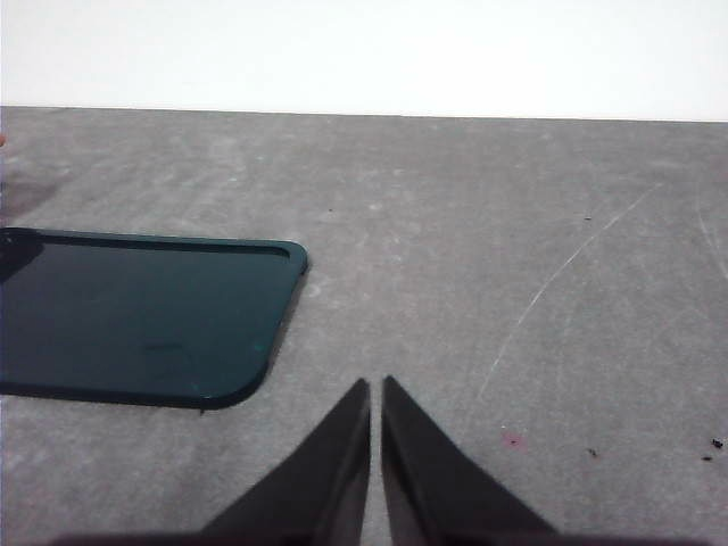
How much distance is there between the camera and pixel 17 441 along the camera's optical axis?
0.251 m

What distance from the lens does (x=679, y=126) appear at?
25.79 inches

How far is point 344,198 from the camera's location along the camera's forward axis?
48.4 centimetres

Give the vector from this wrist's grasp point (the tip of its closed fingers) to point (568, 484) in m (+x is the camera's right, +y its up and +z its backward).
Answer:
(0.087, -0.066, -0.110)

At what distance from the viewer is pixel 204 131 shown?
2.110 feet

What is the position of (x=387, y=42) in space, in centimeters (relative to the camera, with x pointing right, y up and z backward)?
(1.8, 28.8, -64.7)

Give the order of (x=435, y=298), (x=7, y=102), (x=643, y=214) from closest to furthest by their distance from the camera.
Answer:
(x=435, y=298) → (x=643, y=214) → (x=7, y=102)

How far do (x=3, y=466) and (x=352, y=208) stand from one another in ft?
1.021

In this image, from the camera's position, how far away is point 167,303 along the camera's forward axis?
1.118ft

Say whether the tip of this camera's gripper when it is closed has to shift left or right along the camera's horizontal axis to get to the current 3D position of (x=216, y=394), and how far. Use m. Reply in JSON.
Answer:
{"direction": "left", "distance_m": 0.083}

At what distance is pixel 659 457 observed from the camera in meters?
0.245

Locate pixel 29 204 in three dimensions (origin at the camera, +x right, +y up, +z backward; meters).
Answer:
(-0.315, 0.062, -0.471)

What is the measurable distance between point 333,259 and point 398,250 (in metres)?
0.052

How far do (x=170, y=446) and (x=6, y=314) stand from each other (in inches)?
6.67

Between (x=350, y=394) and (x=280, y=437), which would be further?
(x=280, y=437)

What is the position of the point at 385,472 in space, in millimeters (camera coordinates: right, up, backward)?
(3, -44, -112)

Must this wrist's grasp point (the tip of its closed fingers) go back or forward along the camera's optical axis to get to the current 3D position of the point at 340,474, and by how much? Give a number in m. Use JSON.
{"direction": "back", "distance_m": 0.043}

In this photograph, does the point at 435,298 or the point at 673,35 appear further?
the point at 673,35

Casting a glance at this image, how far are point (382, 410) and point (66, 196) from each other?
0.484 meters

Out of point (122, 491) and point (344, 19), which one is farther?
point (344, 19)

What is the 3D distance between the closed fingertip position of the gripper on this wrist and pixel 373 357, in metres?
0.179

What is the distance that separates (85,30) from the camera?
26.43 inches

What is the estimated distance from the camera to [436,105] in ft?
2.240

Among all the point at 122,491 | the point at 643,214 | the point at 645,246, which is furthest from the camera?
the point at 643,214

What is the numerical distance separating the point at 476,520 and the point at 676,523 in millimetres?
201

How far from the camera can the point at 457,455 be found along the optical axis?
0.085 metres

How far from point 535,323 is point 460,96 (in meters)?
0.435
